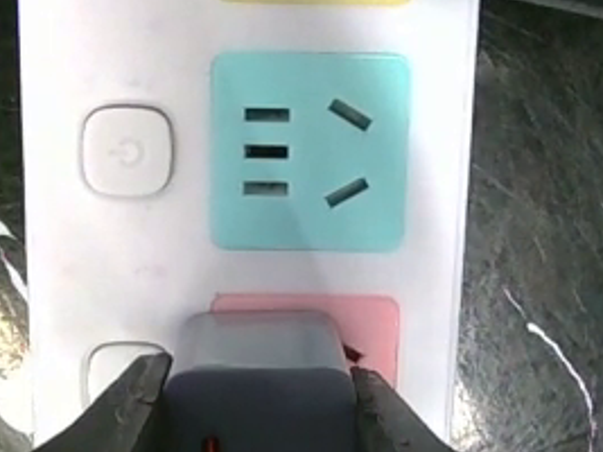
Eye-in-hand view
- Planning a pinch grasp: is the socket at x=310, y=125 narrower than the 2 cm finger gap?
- No
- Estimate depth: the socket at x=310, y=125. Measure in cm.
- 15.1 cm
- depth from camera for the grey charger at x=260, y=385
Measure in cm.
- 12.4 cm
